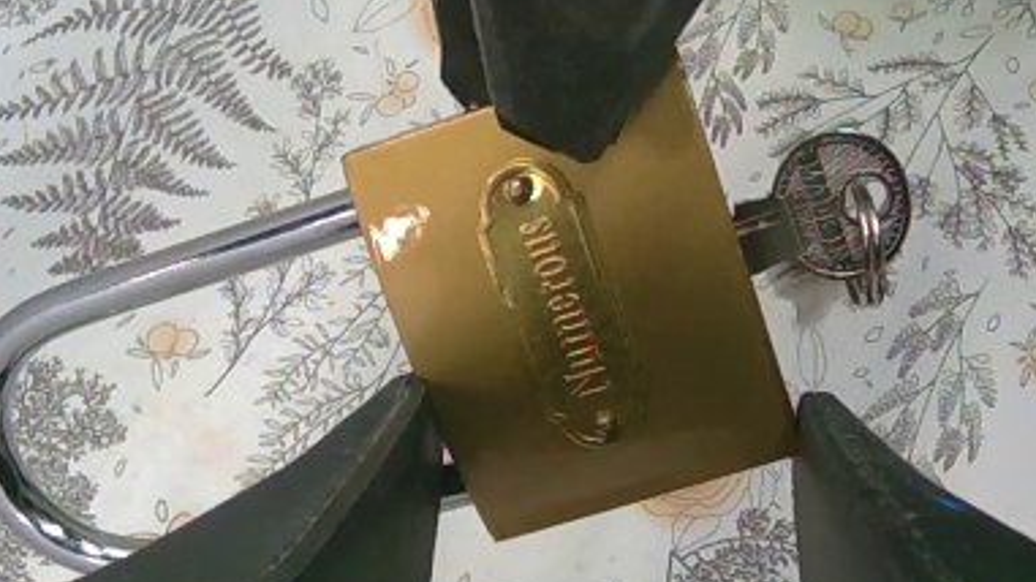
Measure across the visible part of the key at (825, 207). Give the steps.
Actual size ≈ 1.9 cm
Edges: (771, 191), (907, 233)
Apparent size = sqrt((907 - 771)^2 + (233 - 191)^2) = 142 px
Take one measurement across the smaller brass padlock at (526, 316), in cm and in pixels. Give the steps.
Actual size ≈ 4.4 cm
Edges: (410, 353), (739, 249)
Apparent size = sqrt((739 - 410)^2 + (353 - 249)^2) = 345 px
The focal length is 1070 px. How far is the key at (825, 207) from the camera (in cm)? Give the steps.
Depth = focal length * actual size / apparent size = 1070 * 1.9 / 142 = 14.3 cm
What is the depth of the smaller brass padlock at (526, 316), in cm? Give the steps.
Depth = focal length * actual size / apparent size = 1070 * 4.4 / 345 = 13.6 cm
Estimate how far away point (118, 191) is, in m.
0.35
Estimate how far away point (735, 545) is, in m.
0.30
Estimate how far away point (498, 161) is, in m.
0.13
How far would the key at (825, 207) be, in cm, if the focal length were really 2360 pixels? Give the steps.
Depth = focal length * actual size / apparent size = 2360 * 1.9 / 142 = 31.6 cm
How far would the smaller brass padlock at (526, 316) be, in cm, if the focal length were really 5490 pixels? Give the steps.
Depth = focal length * actual size / apparent size = 5490 * 4.4 / 345 = 70.0 cm
